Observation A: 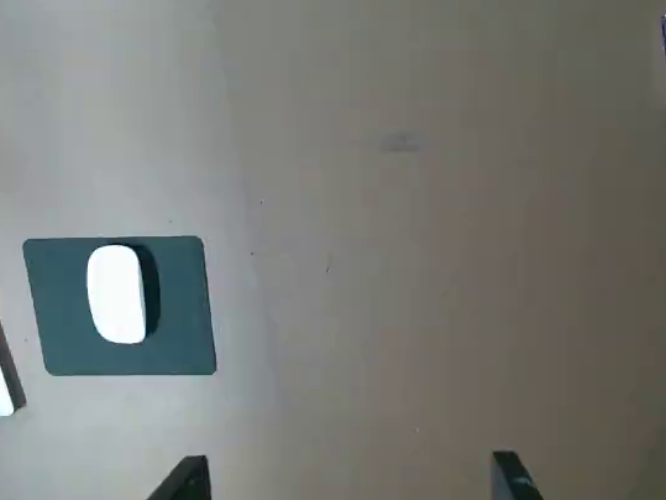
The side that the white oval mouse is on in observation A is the left.
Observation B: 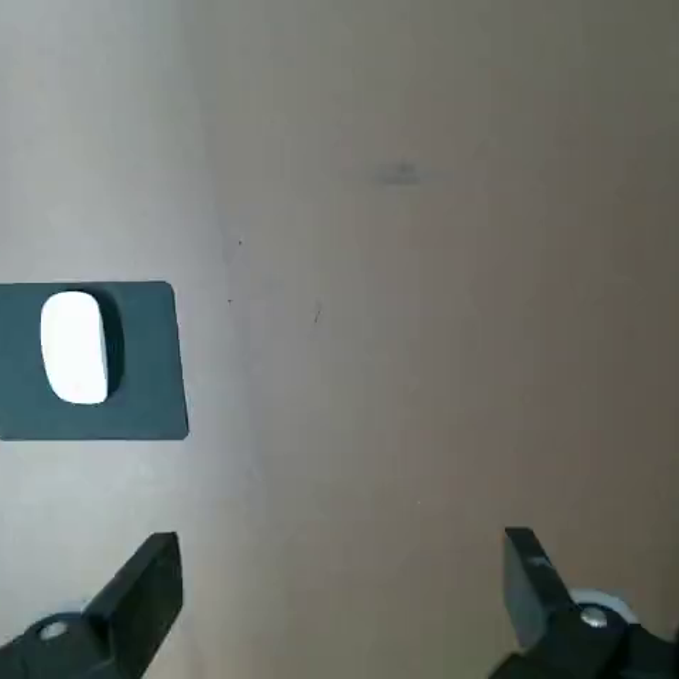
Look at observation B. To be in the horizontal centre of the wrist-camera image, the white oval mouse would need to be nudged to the right.
